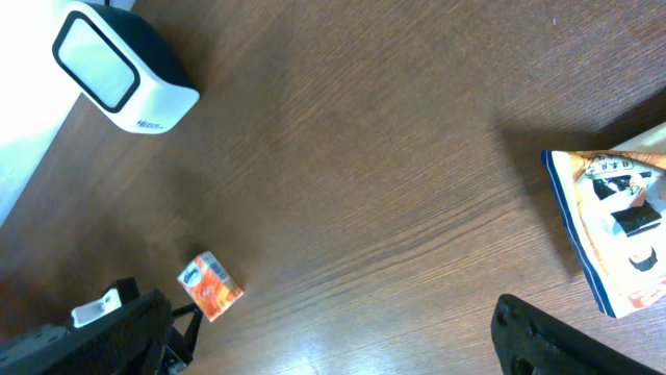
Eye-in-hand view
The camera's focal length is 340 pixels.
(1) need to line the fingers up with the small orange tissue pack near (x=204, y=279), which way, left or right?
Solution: left
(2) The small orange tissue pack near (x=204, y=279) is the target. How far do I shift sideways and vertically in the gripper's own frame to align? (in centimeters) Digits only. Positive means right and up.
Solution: -16.5, -22.0
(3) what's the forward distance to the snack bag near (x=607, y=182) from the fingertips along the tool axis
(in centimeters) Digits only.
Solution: 12.4
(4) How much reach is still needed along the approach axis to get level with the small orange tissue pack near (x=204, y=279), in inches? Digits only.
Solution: 10.8
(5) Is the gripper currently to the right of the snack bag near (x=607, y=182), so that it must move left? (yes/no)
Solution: No.
